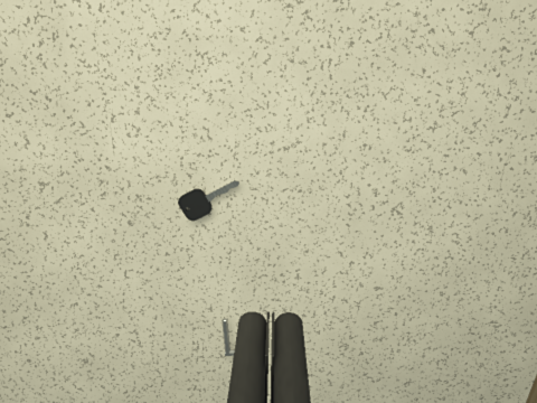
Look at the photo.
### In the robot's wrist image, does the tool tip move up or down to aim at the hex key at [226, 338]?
down

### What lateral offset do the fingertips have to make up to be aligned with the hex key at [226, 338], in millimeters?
left by 48 millimeters

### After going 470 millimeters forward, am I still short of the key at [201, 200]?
no

